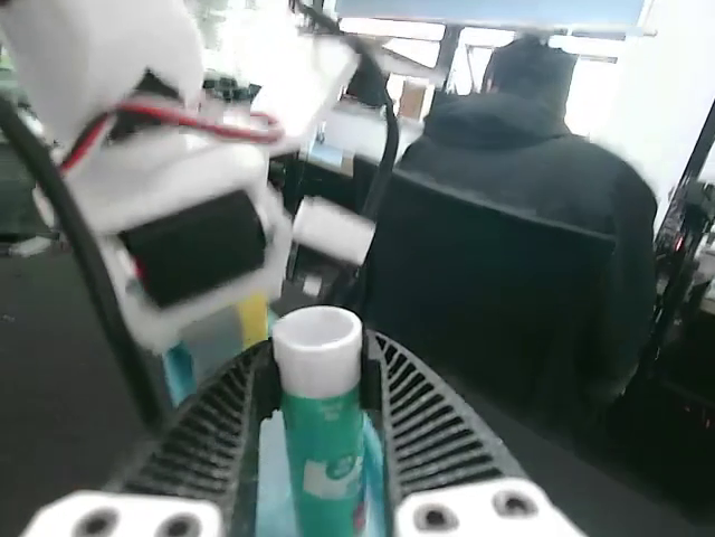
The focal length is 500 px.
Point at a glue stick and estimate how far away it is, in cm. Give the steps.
Pixel: (318, 338)
Endpoints: (285, 422), (362, 421)
Apparent span = √((362 − 285)² + (422 − 421)²) = 77 px
Real span ≈ 2.0 cm
Distance from the camera = focal length × real span / apparent span = 500 × 2.0 / 77 = 13.0 cm
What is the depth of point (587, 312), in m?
0.694
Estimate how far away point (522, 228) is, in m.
0.677
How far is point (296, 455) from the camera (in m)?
0.133
